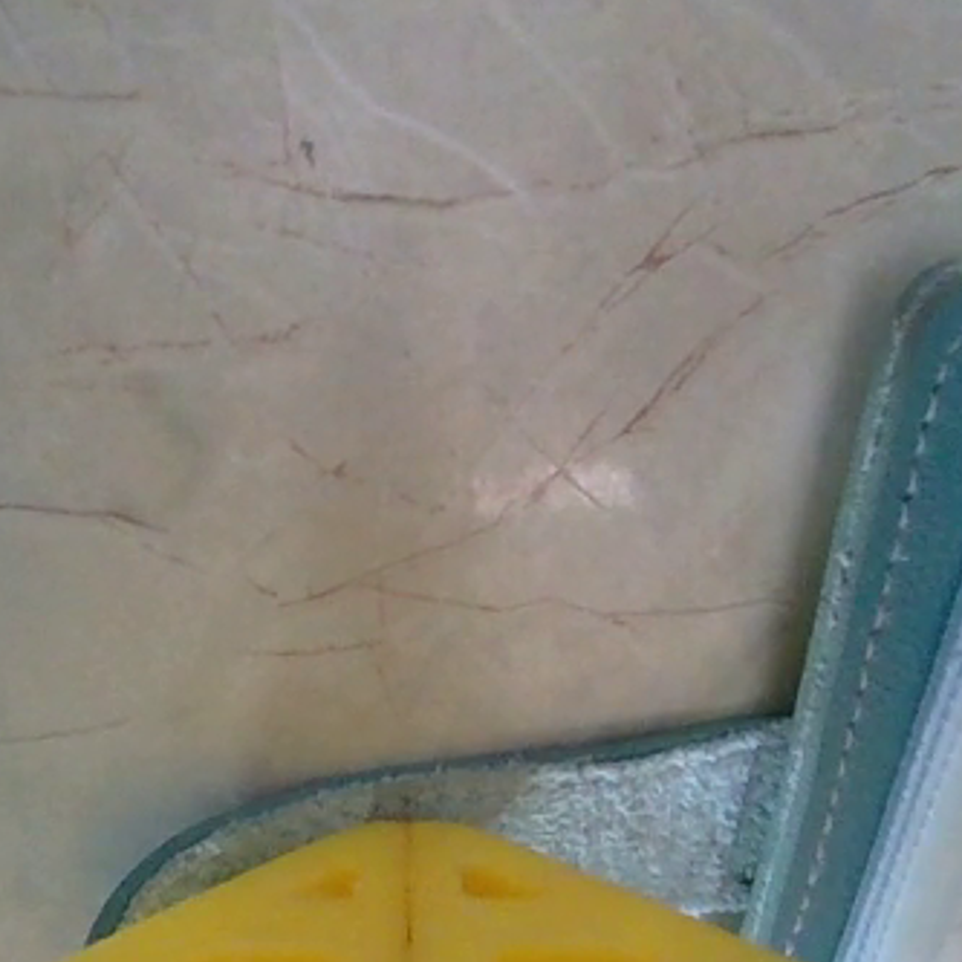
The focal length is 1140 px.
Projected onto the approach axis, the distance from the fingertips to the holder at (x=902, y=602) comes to 6 millimeters.
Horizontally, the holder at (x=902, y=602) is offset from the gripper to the right.
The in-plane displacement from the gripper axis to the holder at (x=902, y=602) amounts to 38 millimeters right and 24 millimeters up.
